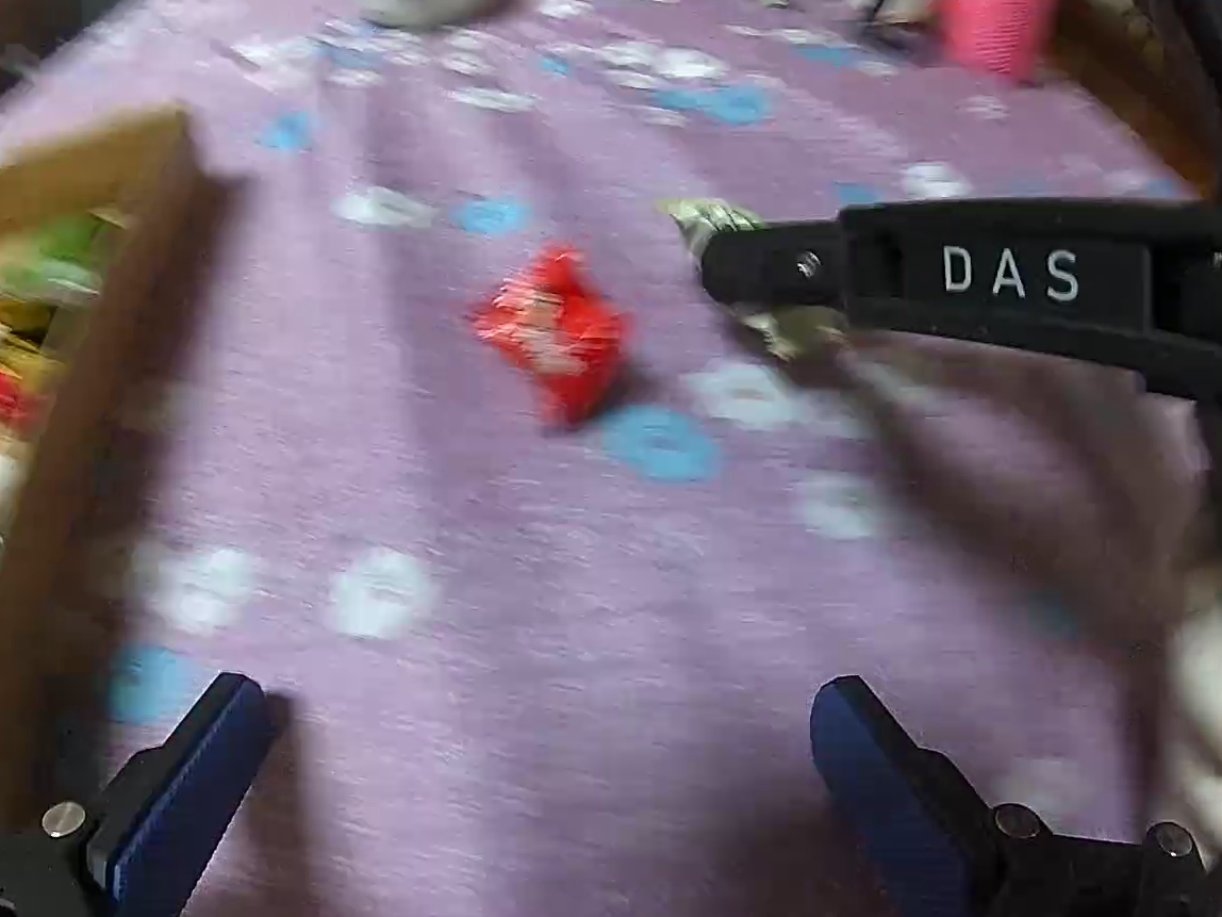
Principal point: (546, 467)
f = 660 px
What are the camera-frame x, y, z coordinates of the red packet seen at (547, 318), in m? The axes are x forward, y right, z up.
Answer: 0.142, 0.002, 0.038
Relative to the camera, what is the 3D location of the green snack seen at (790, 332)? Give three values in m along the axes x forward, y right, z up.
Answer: 0.149, 0.061, 0.038
